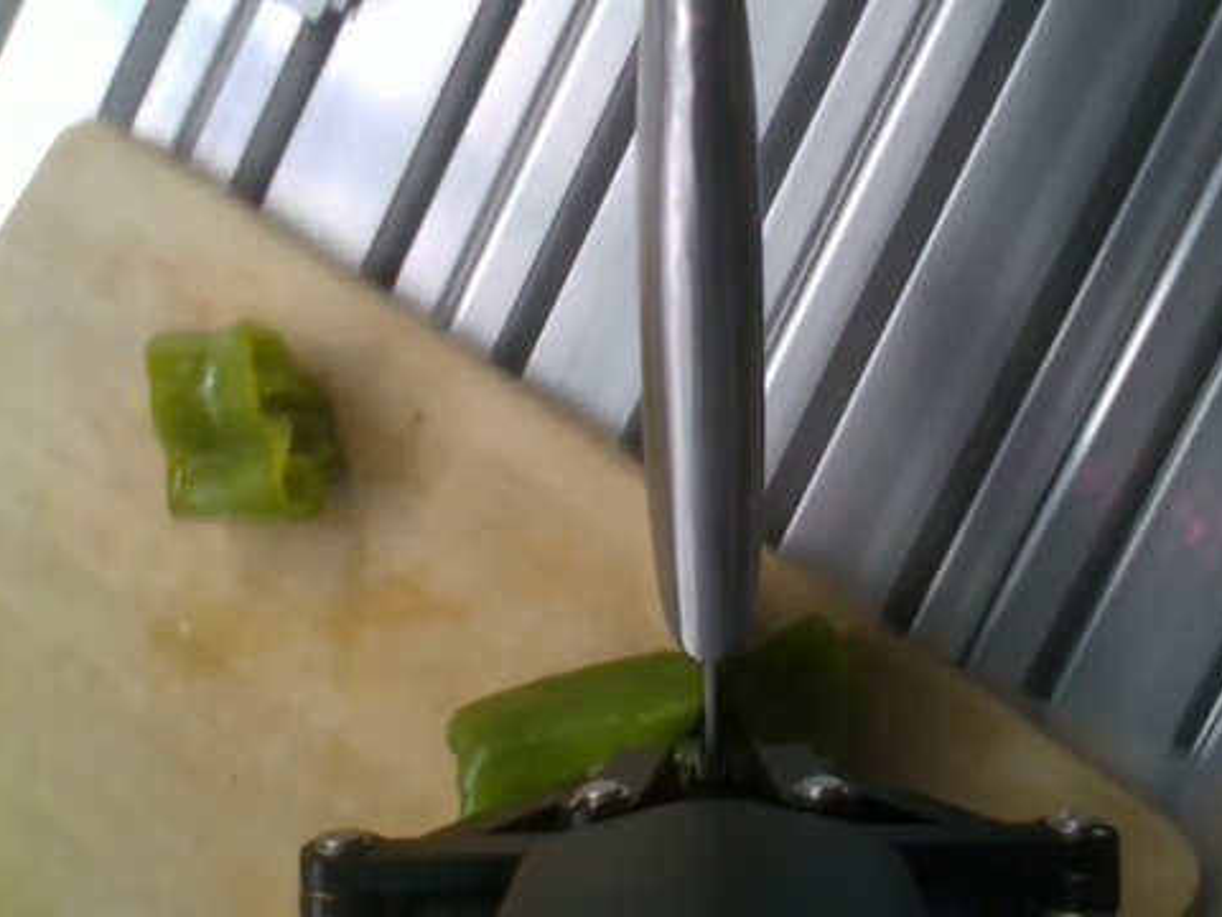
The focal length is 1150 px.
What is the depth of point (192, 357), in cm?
25.9
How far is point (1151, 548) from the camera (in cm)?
28.9
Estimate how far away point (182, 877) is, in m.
0.288
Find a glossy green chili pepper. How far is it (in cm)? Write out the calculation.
Location: (243, 411)
Opposite edges: (228, 329), (260, 515)
Size in pixels = sqrt((260 - 228)**2 + (515 - 329)**2) = 189 px
Actual size ~ 4.2 cm
Distance = focal length * actual size / size in pixels = 1150 * 4.2 / 189 = 25.6 cm
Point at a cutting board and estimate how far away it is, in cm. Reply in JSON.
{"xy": [192, 678], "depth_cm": 28.5}
